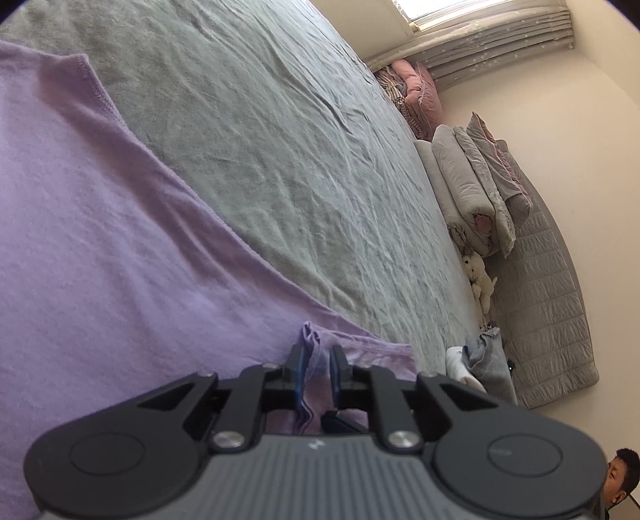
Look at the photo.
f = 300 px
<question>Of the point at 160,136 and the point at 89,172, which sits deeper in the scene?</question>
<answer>the point at 160,136</answer>
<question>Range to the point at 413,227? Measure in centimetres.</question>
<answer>59.2 cm</answer>
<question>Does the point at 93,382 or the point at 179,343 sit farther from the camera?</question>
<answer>the point at 179,343</answer>
